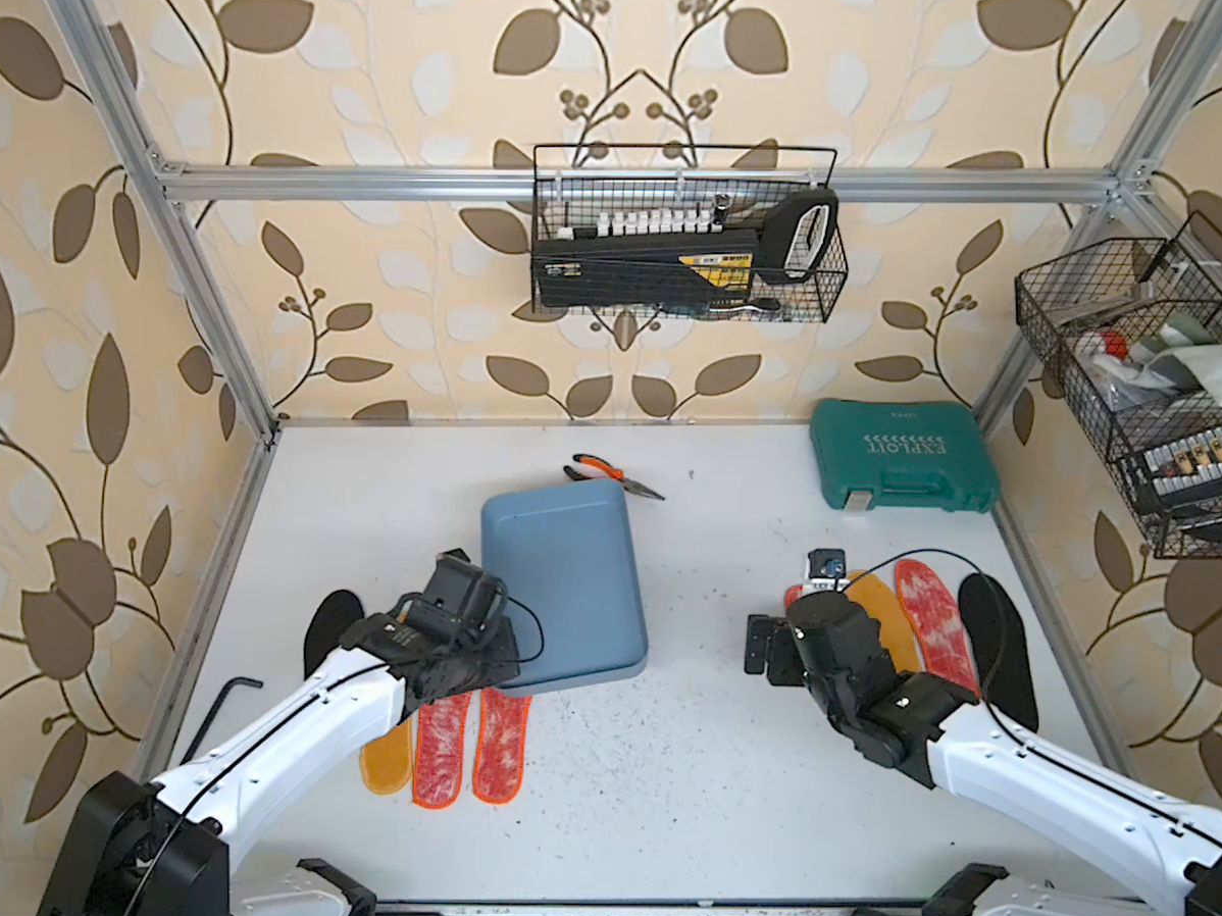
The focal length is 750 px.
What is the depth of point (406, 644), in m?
0.608
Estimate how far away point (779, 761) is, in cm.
88.6
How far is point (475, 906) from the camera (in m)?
0.794
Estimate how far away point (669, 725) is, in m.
0.912
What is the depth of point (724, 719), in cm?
92.0
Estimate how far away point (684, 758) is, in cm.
88.8
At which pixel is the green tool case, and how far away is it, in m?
(870, 454), 1.129 m
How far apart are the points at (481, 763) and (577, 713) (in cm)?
12.9
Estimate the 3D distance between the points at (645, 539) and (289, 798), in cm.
68.4
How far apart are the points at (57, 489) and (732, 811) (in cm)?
81.2
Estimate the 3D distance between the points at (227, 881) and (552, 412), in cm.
91.4
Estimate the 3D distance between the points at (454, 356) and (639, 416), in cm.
32.3
